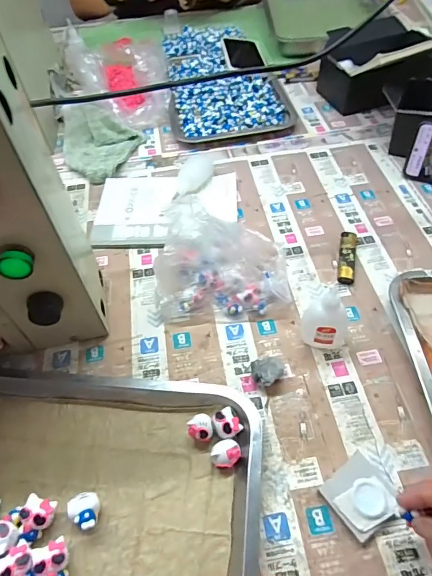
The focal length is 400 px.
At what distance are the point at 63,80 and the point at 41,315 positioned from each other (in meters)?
0.56

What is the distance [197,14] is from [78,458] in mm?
1029

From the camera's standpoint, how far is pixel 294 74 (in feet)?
2.49

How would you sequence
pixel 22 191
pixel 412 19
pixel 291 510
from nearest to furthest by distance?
1. pixel 22 191
2. pixel 291 510
3. pixel 412 19

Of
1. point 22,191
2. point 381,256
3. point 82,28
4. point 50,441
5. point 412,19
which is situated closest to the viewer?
point 22,191

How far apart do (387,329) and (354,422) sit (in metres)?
0.12

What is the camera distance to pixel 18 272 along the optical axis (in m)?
0.33

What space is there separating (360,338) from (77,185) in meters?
0.46

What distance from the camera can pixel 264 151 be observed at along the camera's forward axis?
0.64 m

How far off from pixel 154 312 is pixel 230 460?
190 mm

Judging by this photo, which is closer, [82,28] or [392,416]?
[392,416]

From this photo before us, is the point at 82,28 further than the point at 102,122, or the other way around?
the point at 82,28

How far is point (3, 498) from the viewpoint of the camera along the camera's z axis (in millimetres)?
345

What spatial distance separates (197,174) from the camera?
575mm

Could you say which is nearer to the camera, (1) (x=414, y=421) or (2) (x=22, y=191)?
(2) (x=22, y=191)

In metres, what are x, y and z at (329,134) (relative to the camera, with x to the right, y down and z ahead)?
(0.187, -0.251, 0.656)

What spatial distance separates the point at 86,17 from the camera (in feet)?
3.33

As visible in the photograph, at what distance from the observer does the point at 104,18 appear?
1.02 metres

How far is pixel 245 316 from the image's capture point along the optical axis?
0.46 metres

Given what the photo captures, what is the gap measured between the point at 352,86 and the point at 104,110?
0.41 metres

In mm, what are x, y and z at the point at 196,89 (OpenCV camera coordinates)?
(-35, -363, 728)

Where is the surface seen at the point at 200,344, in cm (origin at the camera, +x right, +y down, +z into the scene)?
(-1.7, 6.2, 43.5)

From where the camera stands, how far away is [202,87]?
2.380 ft
